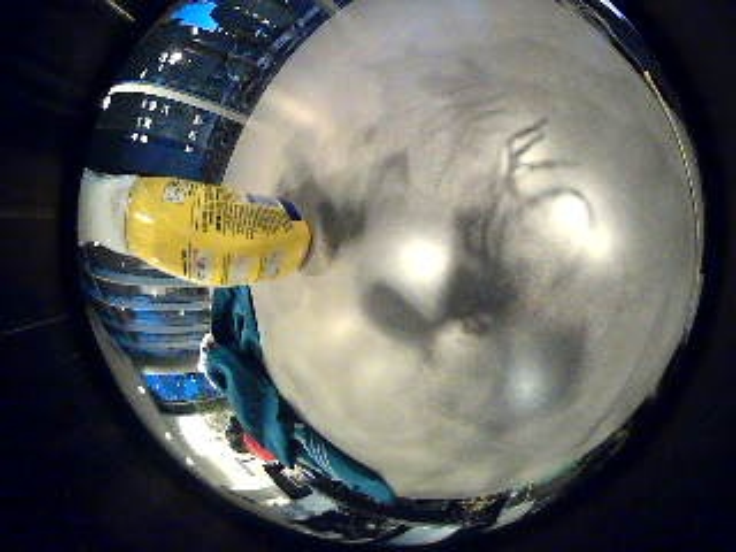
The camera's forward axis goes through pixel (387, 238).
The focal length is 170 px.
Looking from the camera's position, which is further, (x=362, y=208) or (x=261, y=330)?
(x=261, y=330)

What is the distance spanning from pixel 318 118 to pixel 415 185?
15.1 cm

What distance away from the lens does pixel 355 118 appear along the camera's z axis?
0.440 ft

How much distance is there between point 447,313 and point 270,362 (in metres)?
0.280

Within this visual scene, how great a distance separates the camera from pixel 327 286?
0.419 ft

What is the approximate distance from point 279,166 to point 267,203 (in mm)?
100

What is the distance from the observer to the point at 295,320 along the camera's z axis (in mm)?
148

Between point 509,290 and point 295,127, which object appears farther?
point 295,127

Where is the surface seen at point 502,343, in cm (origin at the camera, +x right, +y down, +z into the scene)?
(5.8, 5.9, 7.0)

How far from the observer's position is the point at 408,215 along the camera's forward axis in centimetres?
10.2

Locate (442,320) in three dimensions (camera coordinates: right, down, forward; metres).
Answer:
(0.028, 0.049, 0.086)

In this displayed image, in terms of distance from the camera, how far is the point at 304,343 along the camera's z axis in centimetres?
14.0

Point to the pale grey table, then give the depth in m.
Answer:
(484,288), 0.078 m

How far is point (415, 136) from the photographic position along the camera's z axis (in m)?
0.105

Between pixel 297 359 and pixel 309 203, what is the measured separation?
0.555ft

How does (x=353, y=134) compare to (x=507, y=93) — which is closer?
(x=507, y=93)

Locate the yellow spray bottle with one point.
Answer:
(219, 231)

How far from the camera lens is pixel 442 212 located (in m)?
0.093

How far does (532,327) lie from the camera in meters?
0.064
